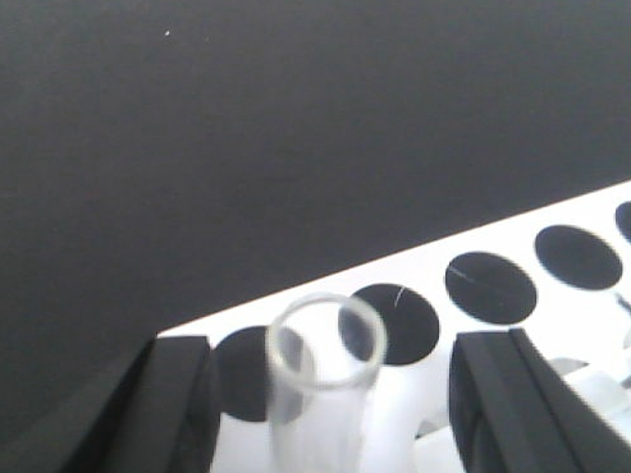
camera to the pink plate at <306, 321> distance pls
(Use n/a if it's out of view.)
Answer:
n/a
